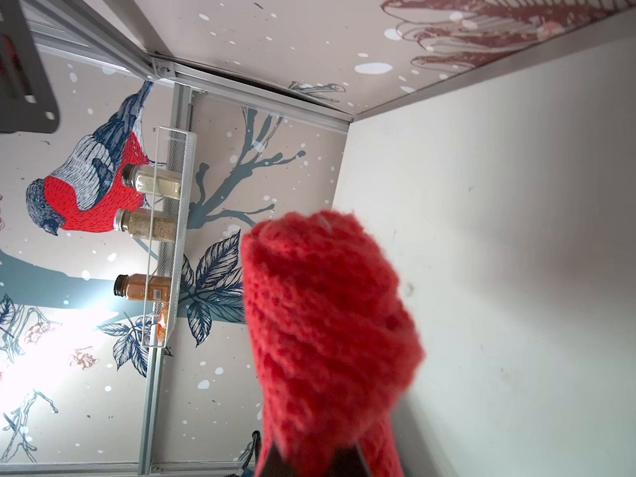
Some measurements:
Comparing how far the spot at 552,379 and the spot at 203,59 are from the camera, the farther is the spot at 203,59.
The distance separating the spot at 203,59 and the spot at 499,243 is roughly 22.4 inches.
The scene depth at the spot at 499,243 is 7.6 inches.
The distance from the camera to the spot at 212,270 is 27.0 inches.
The spot at 214,431 is at a depth of 32.4 inches.
The depth of the spot at 493,317 is 7.4 inches.
From where the picture was taken, the spot at 6,142 is about 21.0 inches away.
